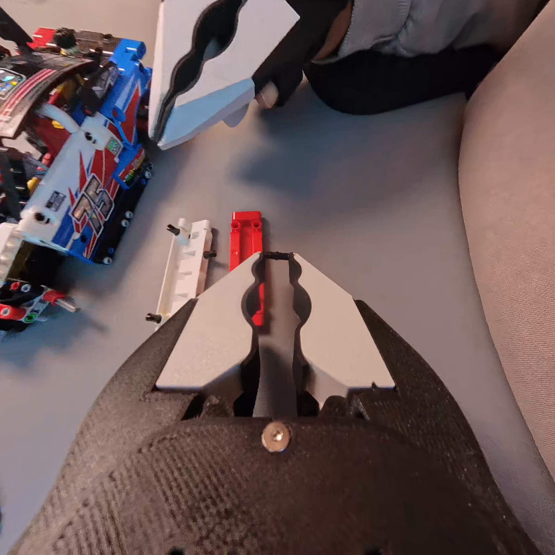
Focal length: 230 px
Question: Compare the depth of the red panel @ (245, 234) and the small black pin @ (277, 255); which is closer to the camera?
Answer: the small black pin

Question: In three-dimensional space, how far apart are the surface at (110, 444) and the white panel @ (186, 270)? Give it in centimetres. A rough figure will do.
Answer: 13 centimetres

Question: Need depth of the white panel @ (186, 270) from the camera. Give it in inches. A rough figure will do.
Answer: 7 inches

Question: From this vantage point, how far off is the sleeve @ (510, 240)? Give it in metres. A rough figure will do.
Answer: 0.15 metres

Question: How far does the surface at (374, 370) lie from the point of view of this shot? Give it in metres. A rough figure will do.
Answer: 0.07 metres

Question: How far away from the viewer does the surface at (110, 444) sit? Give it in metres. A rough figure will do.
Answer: 0.05 metres

